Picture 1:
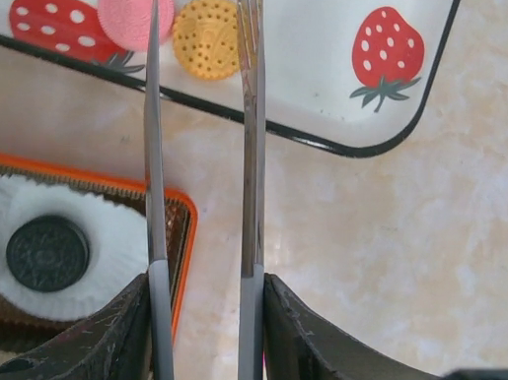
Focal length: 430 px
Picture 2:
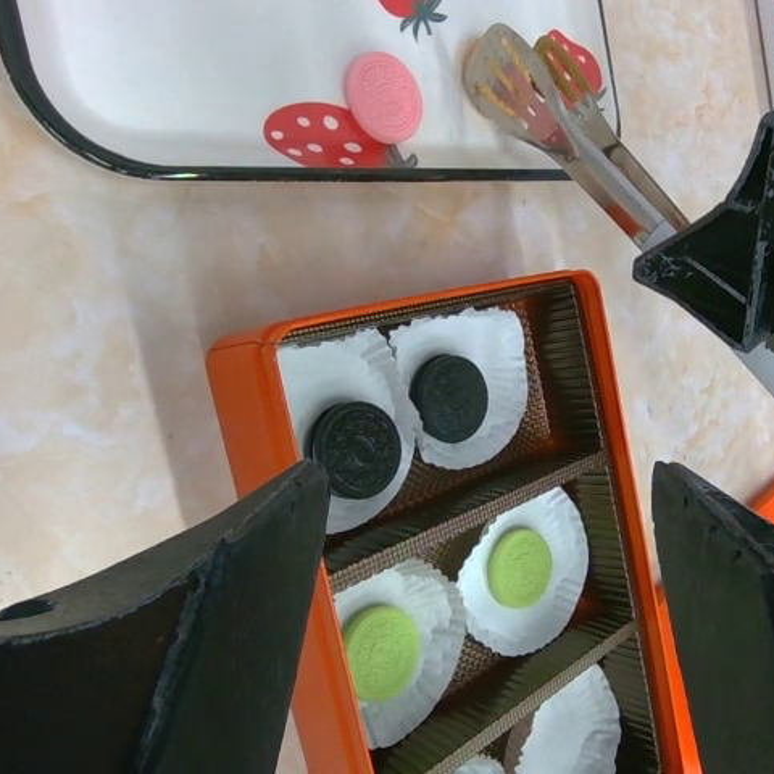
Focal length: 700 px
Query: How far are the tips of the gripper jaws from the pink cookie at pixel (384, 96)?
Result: 27.2cm
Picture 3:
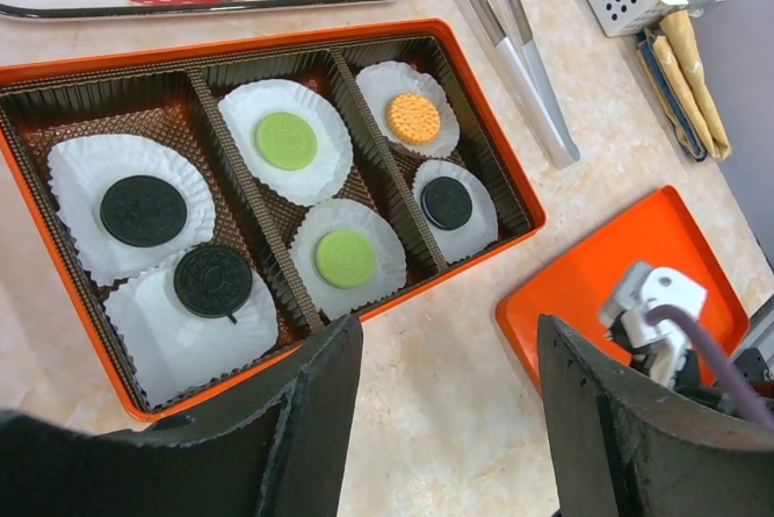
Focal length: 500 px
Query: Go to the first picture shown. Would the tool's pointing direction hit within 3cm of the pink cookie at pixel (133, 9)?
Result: nope
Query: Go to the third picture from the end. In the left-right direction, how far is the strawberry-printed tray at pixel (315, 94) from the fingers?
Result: 6.4cm to the right
